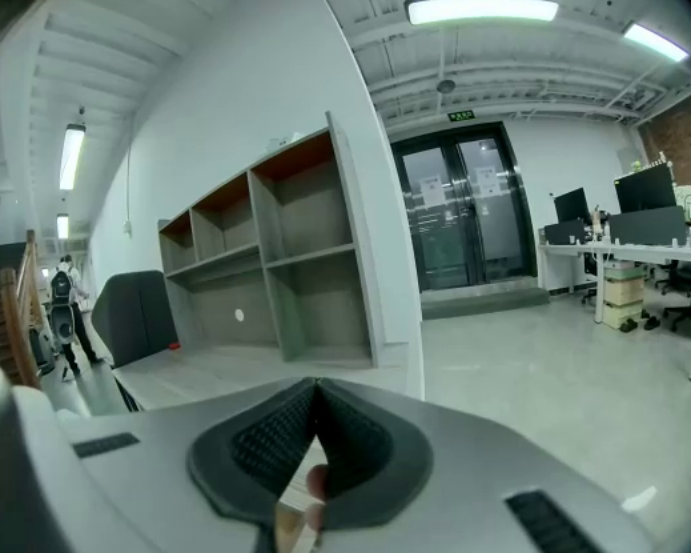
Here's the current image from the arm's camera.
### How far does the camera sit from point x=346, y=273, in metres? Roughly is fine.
Around 0.6 m.

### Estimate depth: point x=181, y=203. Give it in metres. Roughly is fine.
That's 0.8 m.

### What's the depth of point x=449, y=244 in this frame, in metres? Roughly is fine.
About 2.8 m.

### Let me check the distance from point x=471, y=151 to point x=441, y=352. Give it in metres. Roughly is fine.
approx 2.8 m

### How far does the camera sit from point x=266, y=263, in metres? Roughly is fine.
Around 0.5 m.

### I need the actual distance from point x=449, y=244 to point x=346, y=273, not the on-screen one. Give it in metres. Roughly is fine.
Straight line: 2.7 m.

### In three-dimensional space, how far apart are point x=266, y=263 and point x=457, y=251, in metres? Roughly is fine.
Estimated: 2.9 m.

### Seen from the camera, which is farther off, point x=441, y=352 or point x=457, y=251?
Point x=457, y=251, I'd say.

